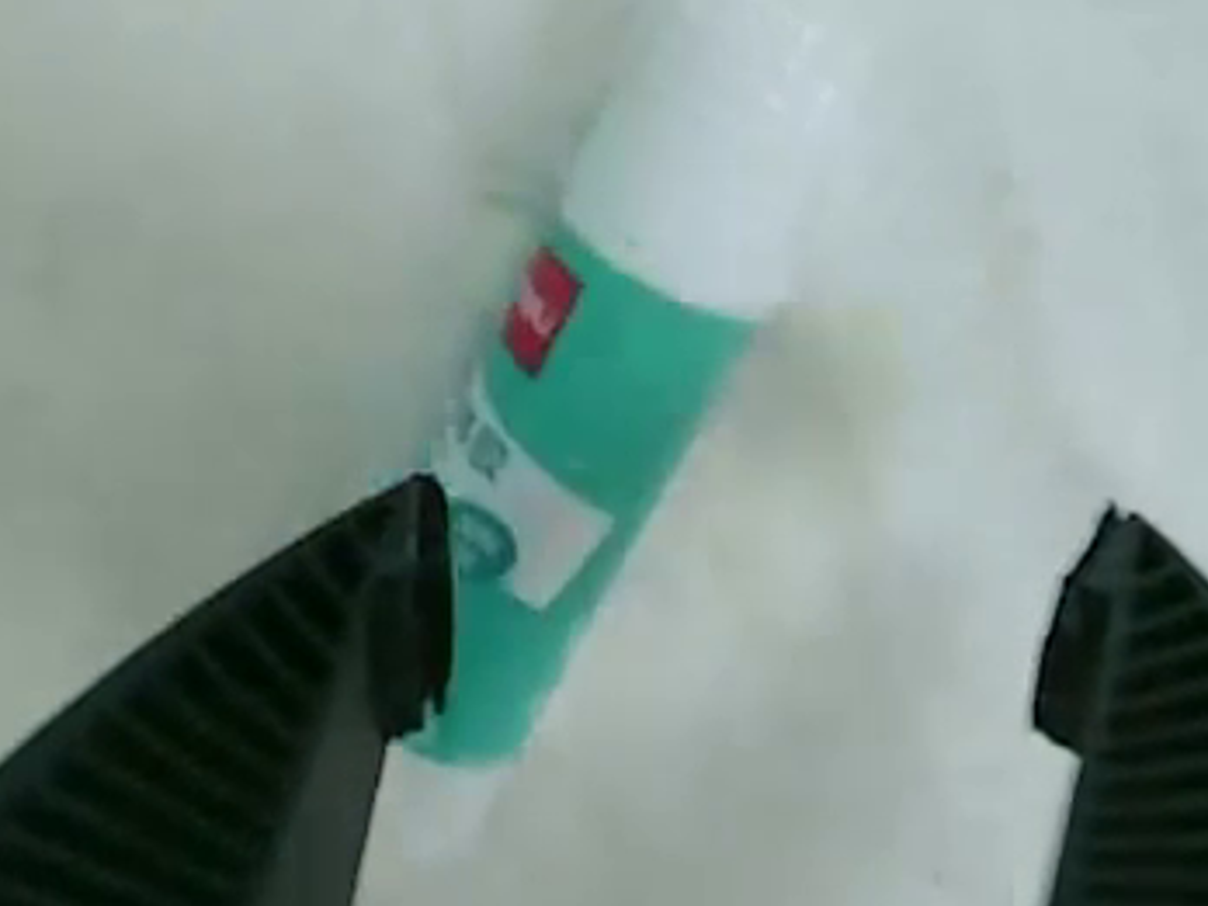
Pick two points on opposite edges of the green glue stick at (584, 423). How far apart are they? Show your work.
True size ~ 7.5 cm
Edge pixels: (419, 755), (787, 19)
Size in the image = sqrt((787 - 419)**2 + (755 - 19)**2) = 823 px
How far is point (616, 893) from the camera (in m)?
0.164
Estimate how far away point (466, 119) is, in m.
0.141
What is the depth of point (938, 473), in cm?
14.7
